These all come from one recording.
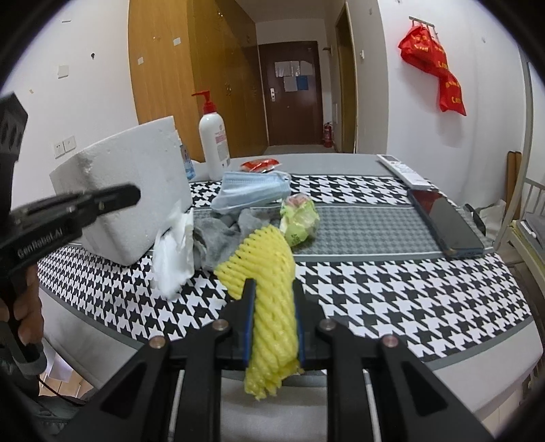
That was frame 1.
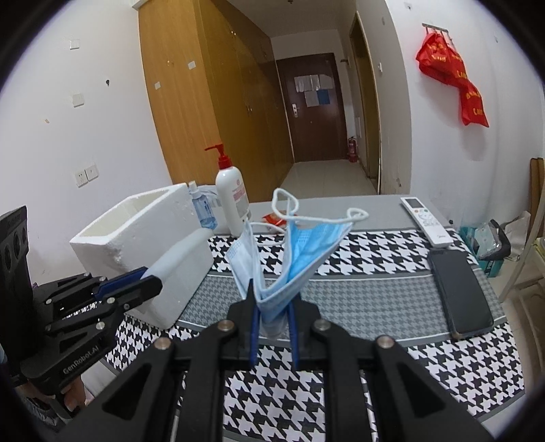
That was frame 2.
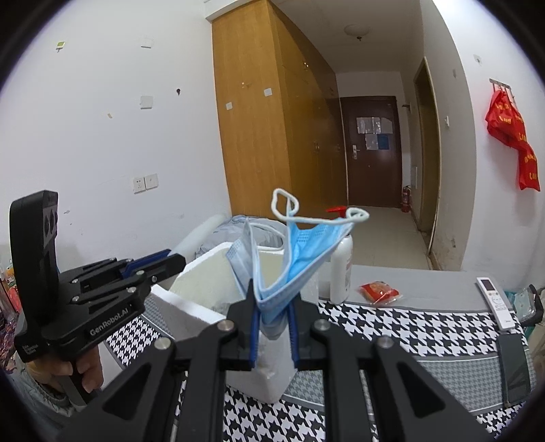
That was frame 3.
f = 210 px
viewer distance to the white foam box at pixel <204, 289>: 32 cm
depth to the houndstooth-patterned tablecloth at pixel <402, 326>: 31 cm
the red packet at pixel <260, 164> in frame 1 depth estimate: 41 cm
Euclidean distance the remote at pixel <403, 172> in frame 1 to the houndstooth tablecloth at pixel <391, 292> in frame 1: 30 cm
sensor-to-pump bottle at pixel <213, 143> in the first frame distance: 38 cm
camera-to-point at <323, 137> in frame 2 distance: 344 cm
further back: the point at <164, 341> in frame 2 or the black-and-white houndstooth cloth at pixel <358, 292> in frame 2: the black-and-white houndstooth cloth at pixel <358, 292> in frame 2
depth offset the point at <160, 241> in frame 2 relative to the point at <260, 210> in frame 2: -29 cm
